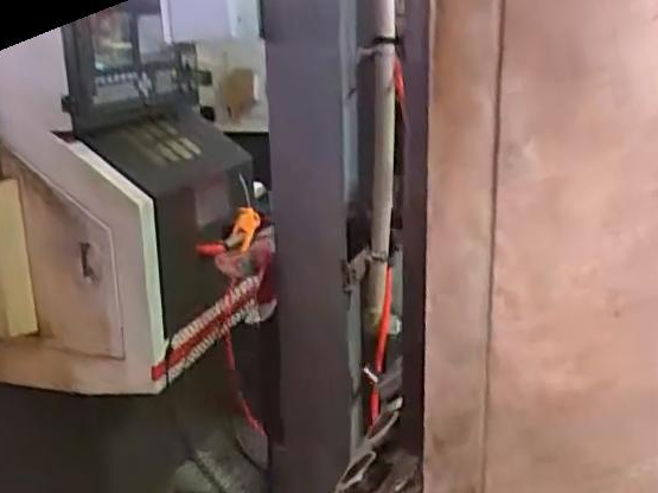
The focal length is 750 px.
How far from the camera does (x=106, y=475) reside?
1891 millimetres

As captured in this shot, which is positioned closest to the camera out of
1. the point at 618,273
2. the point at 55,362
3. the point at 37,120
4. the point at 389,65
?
the point at 618,273

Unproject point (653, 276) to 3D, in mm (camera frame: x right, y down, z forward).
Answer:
(128, 12, 293)

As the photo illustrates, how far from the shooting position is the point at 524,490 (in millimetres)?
335

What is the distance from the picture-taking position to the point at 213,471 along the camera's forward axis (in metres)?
1.768

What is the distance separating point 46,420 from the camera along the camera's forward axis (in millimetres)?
1947

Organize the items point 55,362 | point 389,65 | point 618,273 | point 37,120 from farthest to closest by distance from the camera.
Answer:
point 55,362, point 37,120, point 389,65, point 618,273

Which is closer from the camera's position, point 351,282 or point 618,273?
point 618,273

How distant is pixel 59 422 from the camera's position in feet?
6.352

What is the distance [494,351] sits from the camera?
1.047 ft

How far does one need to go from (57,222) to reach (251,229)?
0.544 m

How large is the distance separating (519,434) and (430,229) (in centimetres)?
9.8

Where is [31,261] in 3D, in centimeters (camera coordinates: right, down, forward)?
(-72.3, 3.6, 183.1)

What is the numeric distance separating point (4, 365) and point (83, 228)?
1.522 ft

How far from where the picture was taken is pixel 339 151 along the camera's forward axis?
147.3cm

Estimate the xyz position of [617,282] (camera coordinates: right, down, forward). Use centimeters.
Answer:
(11.5, 1.4, 29.8)

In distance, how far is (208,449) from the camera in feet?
5.862

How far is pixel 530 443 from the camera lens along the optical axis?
1.071 feet

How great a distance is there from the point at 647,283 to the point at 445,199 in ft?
0.288

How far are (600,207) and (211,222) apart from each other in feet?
6.347

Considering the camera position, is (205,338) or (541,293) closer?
(541,293)

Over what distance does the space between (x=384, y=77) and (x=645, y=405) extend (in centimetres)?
81.9

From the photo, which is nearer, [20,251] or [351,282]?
[351,282]
